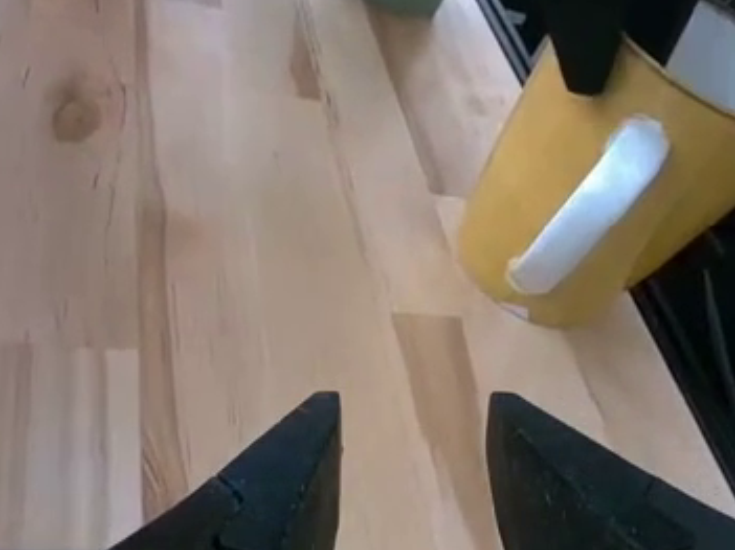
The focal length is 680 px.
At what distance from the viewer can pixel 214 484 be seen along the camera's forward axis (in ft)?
0.236

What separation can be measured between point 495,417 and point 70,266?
0.173m

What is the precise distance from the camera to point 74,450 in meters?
0.186

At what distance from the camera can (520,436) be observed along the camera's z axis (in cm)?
8.7

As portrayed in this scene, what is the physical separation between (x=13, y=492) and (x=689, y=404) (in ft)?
0.851

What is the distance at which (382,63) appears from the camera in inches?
14.84

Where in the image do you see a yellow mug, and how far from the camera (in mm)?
(608, 189), 212 mm

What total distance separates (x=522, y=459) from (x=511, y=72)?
1.241 feet

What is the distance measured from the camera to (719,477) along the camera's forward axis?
27.0 cm

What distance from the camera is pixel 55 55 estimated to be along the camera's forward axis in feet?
0.941

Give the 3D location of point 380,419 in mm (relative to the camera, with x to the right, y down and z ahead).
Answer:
(4, 50, 230)

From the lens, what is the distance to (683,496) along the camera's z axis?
2.73 inches

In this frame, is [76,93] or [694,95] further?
[76,93]

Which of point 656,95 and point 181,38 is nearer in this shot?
point 656,95

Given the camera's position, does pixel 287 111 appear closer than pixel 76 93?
No

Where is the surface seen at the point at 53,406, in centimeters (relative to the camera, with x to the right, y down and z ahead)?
(-9.0, 3.8, 19.2)

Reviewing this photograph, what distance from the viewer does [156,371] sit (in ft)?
0.692

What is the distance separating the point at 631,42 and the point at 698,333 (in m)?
0.155
